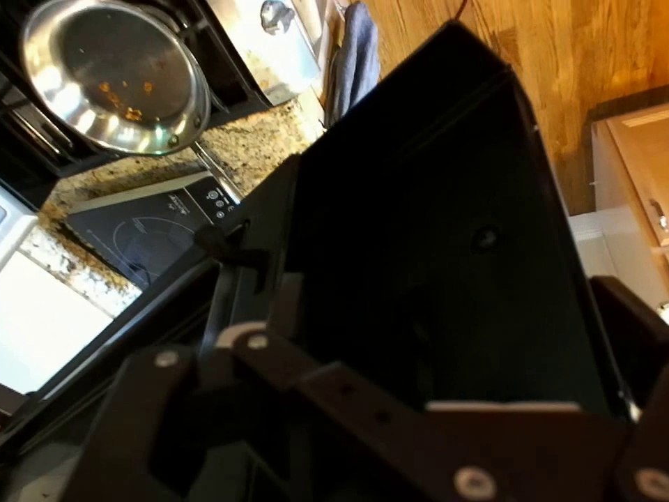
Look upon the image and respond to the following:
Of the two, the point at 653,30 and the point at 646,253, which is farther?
the point at 653,30

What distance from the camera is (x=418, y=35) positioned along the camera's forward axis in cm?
175.6

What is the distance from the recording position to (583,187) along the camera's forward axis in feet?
7.441

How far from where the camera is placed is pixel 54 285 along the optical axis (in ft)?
3.673

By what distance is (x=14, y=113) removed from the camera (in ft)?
2.993

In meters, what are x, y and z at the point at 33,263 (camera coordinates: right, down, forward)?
(-0.625, 0.025, 1.082)

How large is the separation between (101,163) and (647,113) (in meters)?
1.818

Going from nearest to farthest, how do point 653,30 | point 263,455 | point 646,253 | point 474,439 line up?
1. point 474,439
2. point 263,455
3. point 646,253
4. point 653,30

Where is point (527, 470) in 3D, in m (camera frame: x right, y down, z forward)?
(0.031, 0.035, 0.081)

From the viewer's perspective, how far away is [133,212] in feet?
3.339

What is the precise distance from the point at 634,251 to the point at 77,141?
1.654 meters

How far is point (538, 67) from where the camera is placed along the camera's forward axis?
6.018 feet

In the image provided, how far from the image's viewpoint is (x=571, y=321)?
0.147 metres

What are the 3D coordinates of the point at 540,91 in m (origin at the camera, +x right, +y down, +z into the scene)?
(0.777, -0.601, 1.908)

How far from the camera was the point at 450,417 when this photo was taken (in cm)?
9.4

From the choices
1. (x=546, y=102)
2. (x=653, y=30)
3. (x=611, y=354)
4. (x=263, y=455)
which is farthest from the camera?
(x=546, y=102)

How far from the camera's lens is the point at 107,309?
1236mm

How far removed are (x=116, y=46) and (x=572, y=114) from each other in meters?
1.758

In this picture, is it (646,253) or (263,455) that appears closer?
(263,455)

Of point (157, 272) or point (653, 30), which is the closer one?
point (157, 272)

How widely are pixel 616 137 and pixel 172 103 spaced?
1.603 m

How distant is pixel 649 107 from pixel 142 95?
190.0 centimetres
